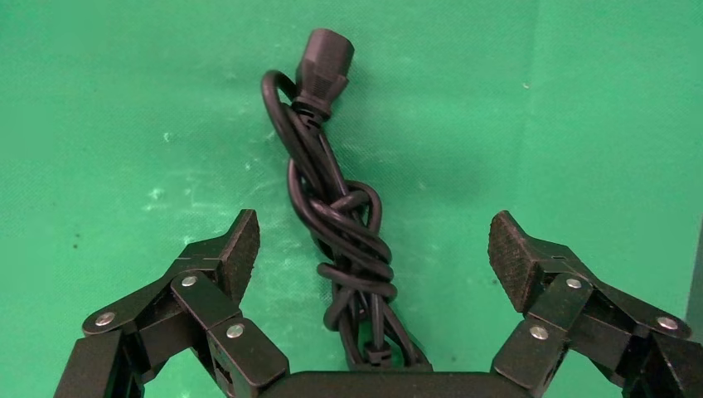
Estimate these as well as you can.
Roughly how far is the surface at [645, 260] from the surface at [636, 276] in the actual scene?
1.1 centimeters
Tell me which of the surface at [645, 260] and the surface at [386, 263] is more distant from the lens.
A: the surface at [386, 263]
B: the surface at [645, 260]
B
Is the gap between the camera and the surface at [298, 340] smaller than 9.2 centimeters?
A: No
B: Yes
A
